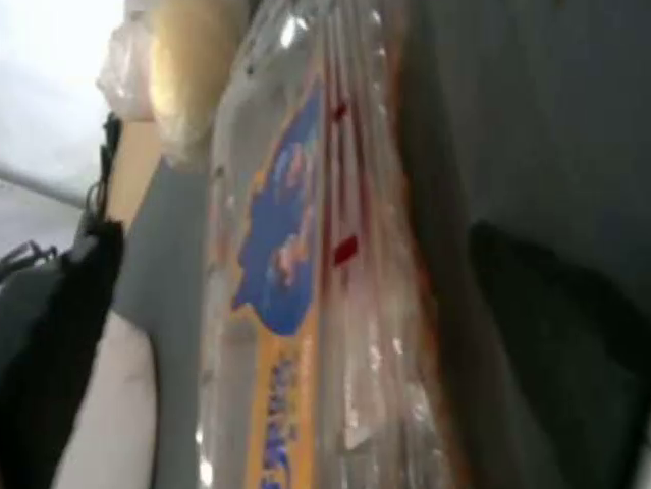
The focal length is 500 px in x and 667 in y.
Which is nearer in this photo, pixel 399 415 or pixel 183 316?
pixel 399 415

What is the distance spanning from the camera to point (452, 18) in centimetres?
15.6

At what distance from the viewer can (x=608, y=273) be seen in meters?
0.106

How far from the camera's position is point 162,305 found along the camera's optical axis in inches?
14.51

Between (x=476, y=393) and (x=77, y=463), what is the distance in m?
0.237

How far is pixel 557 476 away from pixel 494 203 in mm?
49

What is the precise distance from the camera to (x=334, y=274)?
0.131 m

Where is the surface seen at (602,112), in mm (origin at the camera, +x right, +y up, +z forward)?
(58, 21, 113)

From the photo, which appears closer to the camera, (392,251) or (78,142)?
(392,251)

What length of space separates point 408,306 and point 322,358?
23 millimetres

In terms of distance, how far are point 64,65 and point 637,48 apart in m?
0.808

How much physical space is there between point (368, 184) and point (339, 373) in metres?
0.038

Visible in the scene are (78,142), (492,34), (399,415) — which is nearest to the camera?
(399,415)

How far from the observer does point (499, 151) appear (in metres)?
0.132

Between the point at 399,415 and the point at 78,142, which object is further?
the point at 78,142

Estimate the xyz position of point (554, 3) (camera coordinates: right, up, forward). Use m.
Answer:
(0.055, 0.044, 0.128)

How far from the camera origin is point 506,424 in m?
0.118

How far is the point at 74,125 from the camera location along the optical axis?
0.825 m

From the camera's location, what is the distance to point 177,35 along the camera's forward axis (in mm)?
265

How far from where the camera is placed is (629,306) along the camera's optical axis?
0.099m

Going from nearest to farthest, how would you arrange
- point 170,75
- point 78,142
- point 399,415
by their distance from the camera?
point 399,415 < point 170,75 < point 78,142

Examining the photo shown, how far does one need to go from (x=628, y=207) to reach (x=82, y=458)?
27.6 centimetres

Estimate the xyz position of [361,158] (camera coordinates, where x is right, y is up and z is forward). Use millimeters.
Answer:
(9, 18, 138)
